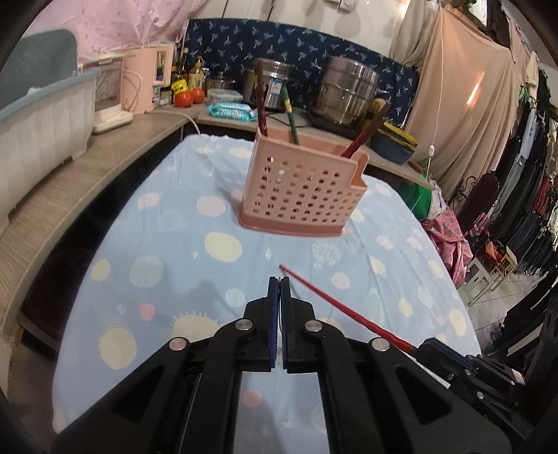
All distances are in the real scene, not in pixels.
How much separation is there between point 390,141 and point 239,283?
881 mm

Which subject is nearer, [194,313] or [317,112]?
[194,313]

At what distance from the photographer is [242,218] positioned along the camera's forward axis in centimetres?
32.8

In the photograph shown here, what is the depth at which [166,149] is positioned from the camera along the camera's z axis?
50.2 cm

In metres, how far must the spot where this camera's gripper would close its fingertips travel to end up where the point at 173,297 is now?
0.153

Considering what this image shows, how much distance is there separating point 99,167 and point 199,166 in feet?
0.705

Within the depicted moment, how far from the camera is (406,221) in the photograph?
0.506 metres

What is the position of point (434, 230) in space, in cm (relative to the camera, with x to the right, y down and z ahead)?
(83.9, 2.1, 94.4)

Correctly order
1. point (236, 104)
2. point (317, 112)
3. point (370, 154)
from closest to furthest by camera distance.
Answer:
1. point (236, 104)
2. point (370, 154)
3. point (317, 112)

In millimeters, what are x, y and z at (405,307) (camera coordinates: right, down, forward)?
(205, 131, 288)

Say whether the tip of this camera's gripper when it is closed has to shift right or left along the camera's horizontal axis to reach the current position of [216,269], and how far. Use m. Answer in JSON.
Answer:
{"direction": "left", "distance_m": 0.080}

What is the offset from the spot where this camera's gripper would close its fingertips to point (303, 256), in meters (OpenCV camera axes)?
(0.036, 0.009, 0.188)

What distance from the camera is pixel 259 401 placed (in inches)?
6.16

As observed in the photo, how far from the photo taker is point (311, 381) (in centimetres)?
18.4

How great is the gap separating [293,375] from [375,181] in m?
0.645

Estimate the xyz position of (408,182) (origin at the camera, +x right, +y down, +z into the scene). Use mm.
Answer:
(675, -230, 963)

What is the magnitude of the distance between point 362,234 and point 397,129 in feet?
2.732

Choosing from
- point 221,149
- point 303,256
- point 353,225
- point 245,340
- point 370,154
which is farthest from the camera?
point 370,154

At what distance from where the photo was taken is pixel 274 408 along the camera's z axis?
154 millimetres

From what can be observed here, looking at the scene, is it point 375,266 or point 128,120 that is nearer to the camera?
point 375,266

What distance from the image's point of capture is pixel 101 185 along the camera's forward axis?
0.257 metres

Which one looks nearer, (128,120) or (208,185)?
(208,185)

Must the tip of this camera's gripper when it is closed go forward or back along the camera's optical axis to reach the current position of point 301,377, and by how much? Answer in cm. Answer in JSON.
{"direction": "forward", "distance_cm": 5.5}

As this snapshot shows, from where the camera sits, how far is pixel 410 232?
0.474 meters

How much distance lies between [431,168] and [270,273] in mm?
1508

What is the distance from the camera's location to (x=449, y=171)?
110.8 centimetres

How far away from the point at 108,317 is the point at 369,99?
111.9cm
